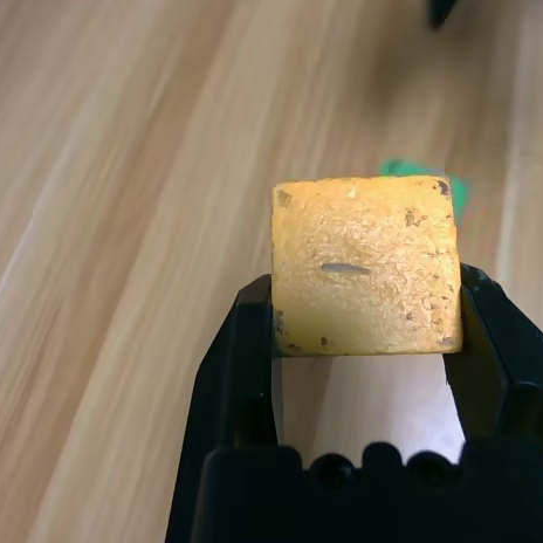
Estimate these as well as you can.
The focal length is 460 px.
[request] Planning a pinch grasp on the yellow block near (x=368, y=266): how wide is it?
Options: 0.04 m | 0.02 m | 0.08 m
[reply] 0.04 m
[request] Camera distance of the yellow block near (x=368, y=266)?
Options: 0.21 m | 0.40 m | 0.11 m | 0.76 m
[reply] 0.11 m
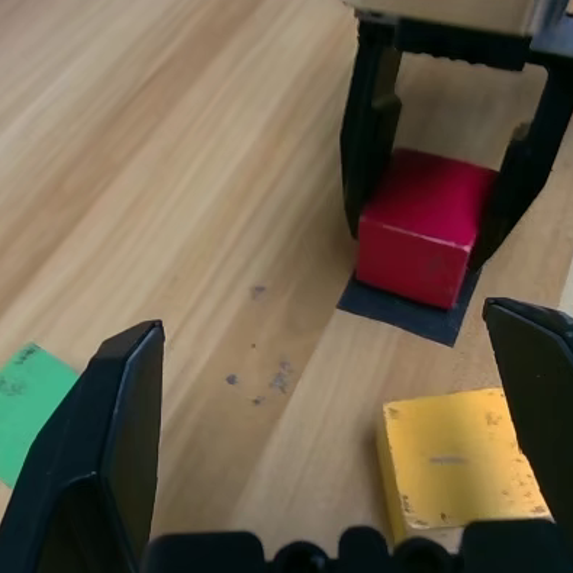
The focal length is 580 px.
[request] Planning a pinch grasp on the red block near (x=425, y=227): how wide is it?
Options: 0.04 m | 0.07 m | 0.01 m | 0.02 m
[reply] 0.04 m
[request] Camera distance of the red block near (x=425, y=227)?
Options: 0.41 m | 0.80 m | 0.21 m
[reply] 0.21 m
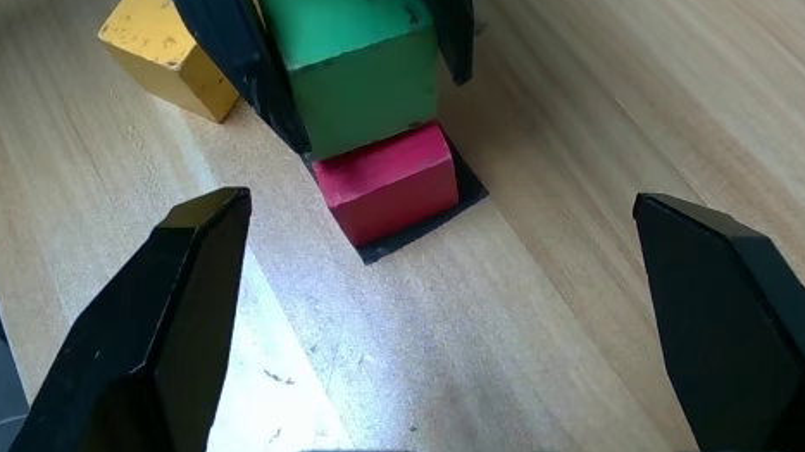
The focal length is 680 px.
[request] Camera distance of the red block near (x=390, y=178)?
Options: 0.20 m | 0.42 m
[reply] 0.20 m
